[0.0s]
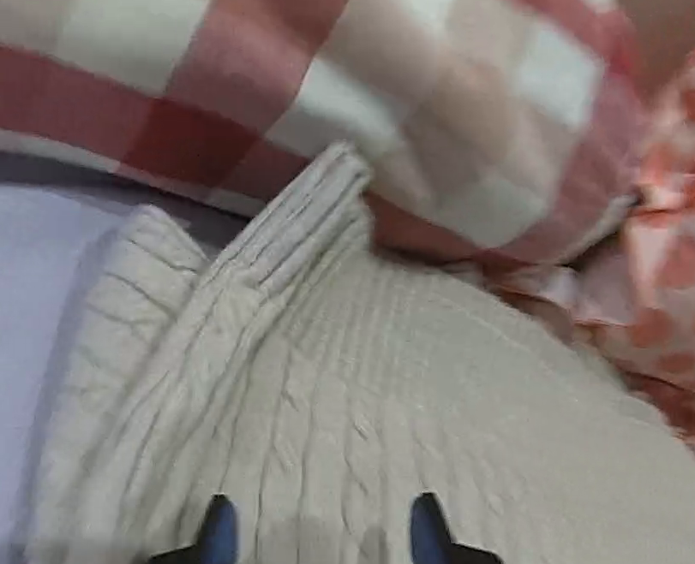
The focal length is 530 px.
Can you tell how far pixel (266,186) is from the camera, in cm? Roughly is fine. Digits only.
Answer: 18
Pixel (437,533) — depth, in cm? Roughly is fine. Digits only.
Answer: 10
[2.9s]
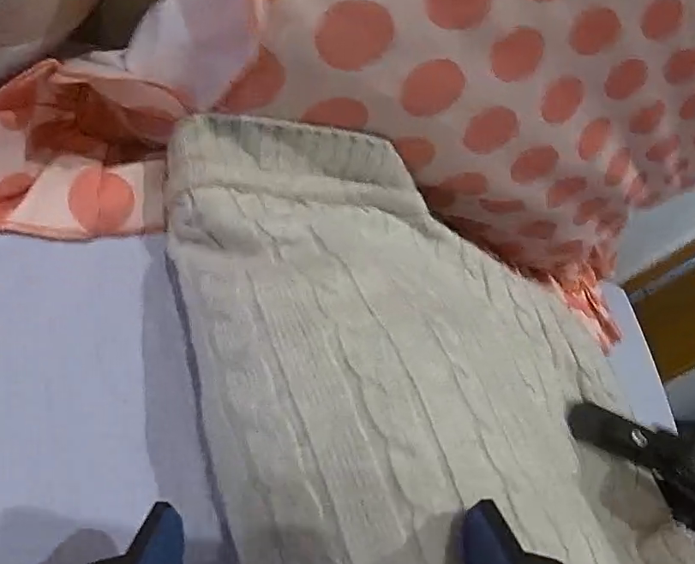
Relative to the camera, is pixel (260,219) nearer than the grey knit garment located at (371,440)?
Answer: No.
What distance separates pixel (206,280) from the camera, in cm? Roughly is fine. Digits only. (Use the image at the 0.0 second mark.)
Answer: 15
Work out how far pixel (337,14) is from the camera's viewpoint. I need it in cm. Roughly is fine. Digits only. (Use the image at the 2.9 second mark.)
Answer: 19
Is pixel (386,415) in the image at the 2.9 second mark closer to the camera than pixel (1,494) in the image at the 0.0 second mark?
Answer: No.
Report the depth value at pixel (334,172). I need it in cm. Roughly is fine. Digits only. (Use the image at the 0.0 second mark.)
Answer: 17
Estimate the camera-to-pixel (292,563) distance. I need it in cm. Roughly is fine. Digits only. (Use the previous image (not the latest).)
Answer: 13
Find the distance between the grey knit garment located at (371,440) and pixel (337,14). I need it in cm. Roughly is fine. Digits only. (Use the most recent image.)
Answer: 16
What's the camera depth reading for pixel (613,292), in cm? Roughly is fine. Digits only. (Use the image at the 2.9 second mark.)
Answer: 58
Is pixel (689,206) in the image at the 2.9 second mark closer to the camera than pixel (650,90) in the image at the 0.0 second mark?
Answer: No.
